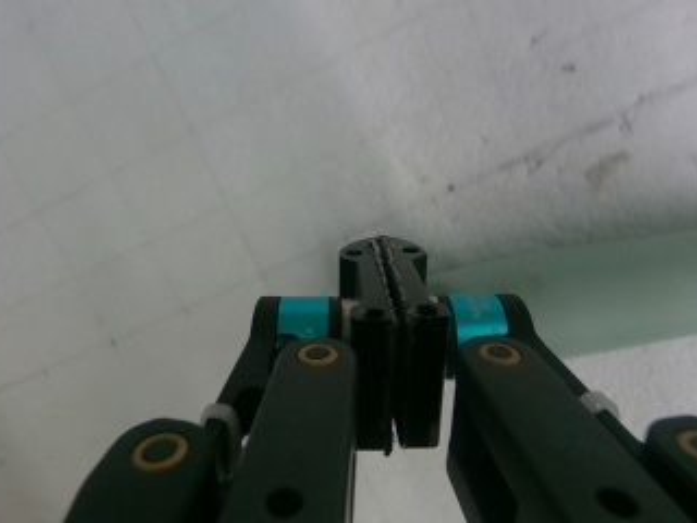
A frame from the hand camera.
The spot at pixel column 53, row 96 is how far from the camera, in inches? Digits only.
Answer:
4.4
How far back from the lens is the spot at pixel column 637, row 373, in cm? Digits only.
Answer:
12.4
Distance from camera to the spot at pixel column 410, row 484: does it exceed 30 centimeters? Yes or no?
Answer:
no
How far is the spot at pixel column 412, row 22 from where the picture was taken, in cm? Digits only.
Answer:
10.6
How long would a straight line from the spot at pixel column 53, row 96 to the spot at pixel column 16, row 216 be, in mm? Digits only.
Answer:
33
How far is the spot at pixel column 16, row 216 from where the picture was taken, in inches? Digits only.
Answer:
4.7
